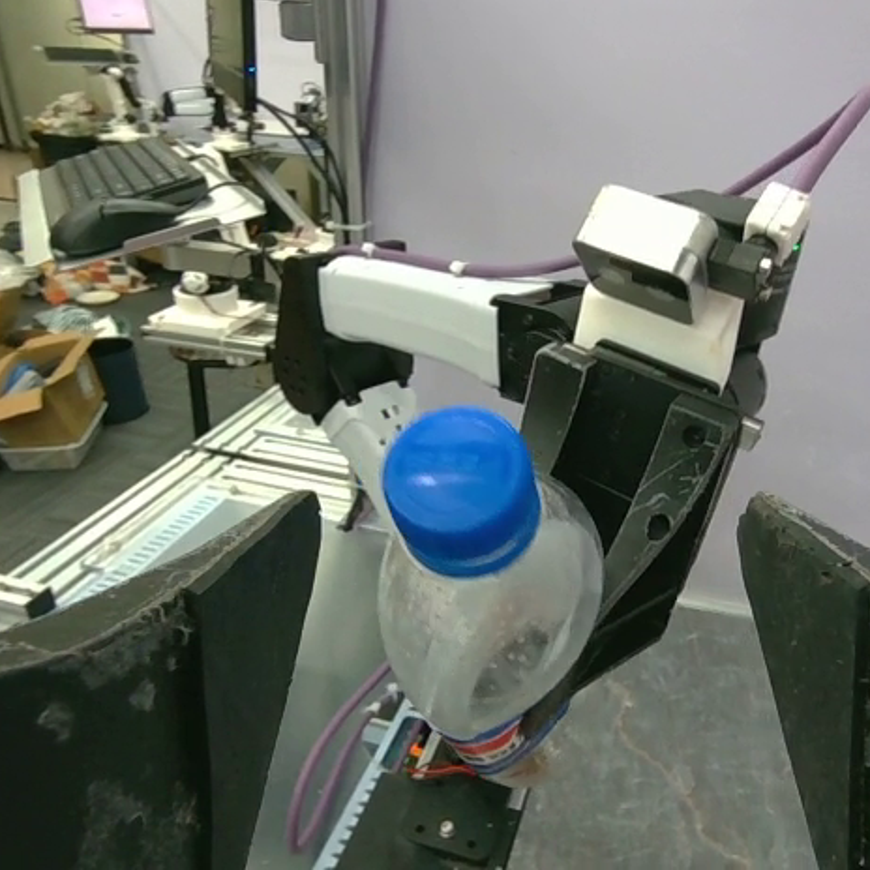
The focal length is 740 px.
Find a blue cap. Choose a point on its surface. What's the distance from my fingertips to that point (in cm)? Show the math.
Where the fingertips would meet: pixel (528, 509), depth ≈ 14.9 cm
Blue cap: pixel (460, 490), depth ≈ 13.8 cm
Forward = object depth − fingertip depth = 13.8 − 14.9 = -1.1 cm
Right of the fingertips ≈ -1.3 cm
Down from the fingertips ≈ -0.5 cm
Distance = √(forward² + right² + down²) = √((-1.1)² + (-1.3)² + (-0.5)²) = 1.8 cm
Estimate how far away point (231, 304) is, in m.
1.359
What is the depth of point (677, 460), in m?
0.247
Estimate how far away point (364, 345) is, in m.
0.543
